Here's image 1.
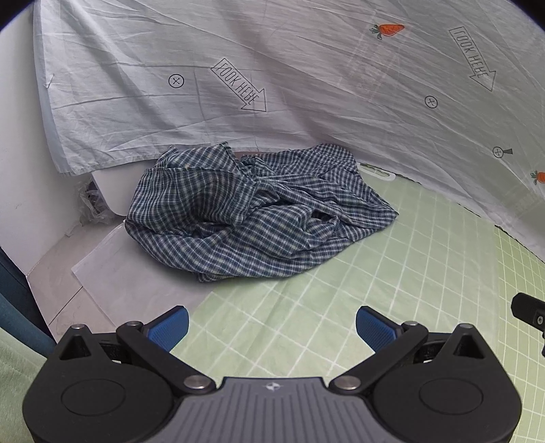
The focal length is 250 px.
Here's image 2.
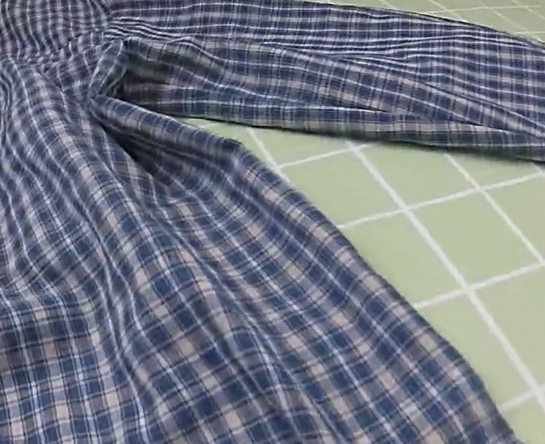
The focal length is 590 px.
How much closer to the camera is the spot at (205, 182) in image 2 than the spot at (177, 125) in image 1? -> 161 millimetres.
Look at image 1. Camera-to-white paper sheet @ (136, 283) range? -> 328 millimetres.
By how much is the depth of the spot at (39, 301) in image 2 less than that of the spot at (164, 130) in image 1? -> 200 millimetres.
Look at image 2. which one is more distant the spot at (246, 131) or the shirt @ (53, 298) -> The spot at (246, 131).
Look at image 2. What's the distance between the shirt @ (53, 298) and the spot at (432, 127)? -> 181 millimetres.
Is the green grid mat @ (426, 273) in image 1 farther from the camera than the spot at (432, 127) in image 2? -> Yes.
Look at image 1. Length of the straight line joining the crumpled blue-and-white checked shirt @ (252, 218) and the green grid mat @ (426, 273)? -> 281 millimetres.
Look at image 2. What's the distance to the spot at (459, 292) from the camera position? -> 205 millimetres.
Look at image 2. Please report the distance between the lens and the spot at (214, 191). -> 241 millimetres.
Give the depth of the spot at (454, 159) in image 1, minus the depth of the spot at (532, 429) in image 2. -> 281 millimetres.
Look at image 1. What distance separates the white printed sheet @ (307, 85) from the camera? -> 439 millimetres.
